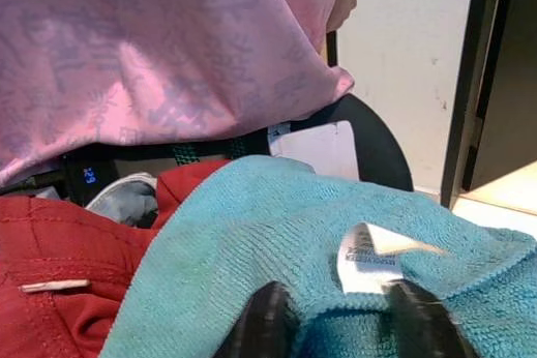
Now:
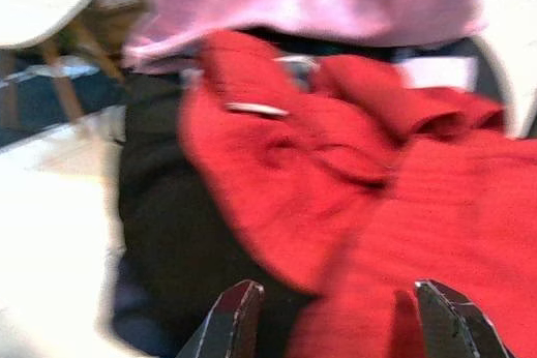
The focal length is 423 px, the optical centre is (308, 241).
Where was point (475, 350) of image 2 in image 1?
on the gripper
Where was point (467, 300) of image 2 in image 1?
on the gripper
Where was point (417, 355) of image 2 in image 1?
on the gripper
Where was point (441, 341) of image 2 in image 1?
on the gripper
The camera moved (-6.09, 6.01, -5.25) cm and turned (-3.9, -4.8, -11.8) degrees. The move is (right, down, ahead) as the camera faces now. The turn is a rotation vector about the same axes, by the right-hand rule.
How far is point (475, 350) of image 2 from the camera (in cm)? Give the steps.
Match in image 1: it moves with the camera, so can't triangulate
Estimated depth: about 7.8 cm
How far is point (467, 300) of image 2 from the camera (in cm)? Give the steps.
Match in image 1: it moves with the camera, so can't triangulate
Estimated depth: about 9.3 cm
